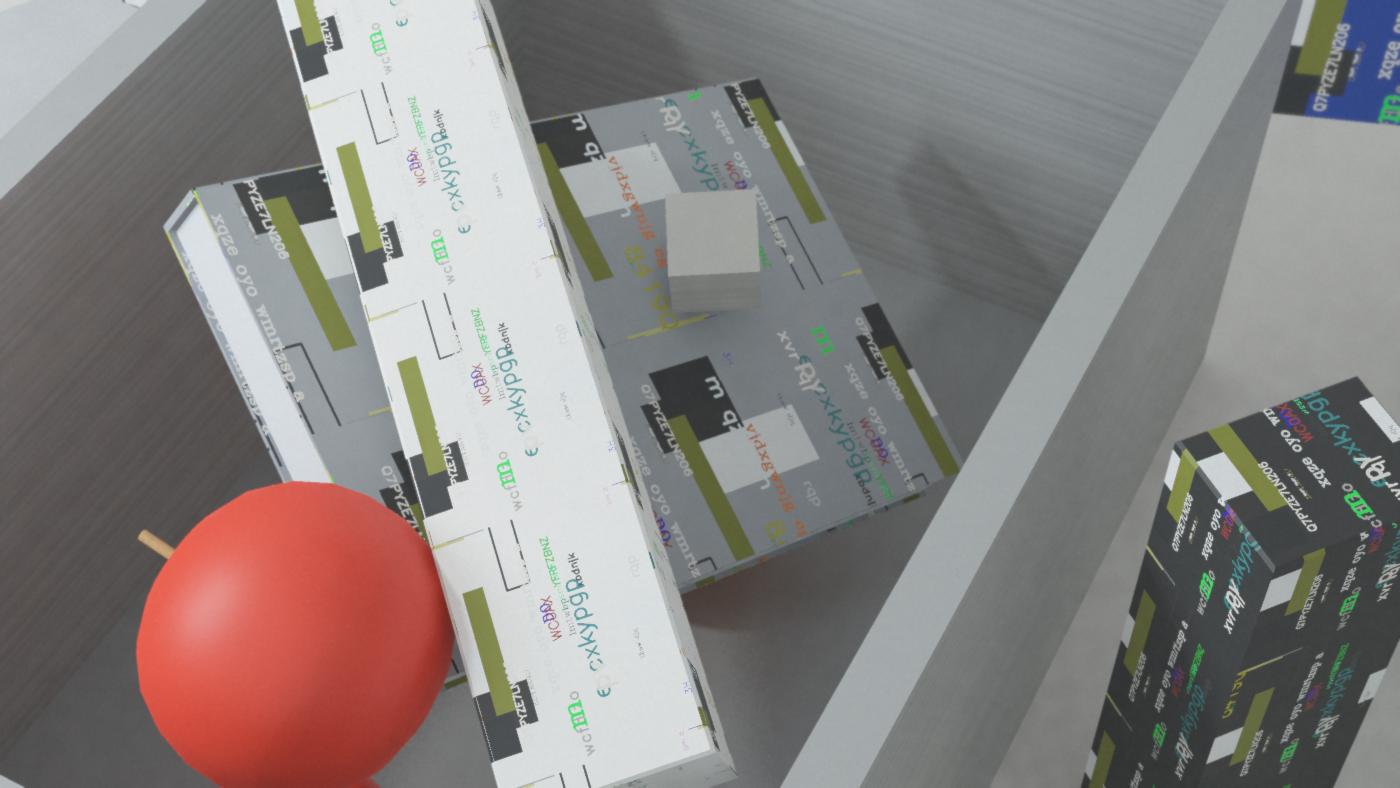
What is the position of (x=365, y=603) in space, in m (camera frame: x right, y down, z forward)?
(-0.067, 0.042, 0.440)

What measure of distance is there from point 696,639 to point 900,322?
0.465 ft

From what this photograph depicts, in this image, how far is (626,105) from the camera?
23.81 inches

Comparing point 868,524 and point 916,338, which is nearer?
point 868,524

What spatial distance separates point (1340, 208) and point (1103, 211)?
13.1 centimetres

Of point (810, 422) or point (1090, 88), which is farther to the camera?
point (1090, 88)

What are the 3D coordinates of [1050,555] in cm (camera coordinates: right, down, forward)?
(8.8, 4.0, 55.1)

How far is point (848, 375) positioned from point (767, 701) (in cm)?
9.8

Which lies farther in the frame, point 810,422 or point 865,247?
point 865,247

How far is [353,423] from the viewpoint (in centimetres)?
51.1

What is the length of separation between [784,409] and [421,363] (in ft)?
0.47

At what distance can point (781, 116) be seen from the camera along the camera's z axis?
71.6 cm

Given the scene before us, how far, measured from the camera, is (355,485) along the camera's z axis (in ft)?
1.65

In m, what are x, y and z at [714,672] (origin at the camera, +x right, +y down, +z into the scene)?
(0.004, 0.080, 0.635)

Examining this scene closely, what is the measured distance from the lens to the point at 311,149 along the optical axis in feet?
2.12

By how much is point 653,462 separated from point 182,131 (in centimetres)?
15.4

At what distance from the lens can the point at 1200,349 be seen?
2.293 ft

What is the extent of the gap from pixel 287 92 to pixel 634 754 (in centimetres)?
26.1

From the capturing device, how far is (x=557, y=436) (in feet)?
1.52

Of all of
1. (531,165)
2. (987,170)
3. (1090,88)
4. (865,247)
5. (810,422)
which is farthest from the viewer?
(865,247)

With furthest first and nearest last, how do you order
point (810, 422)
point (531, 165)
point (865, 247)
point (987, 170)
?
point (865, 247), point (987, 170), point (810, 422), point (531, 165)

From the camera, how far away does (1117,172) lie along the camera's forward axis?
0.66m

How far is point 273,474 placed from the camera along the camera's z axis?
0.68 meters
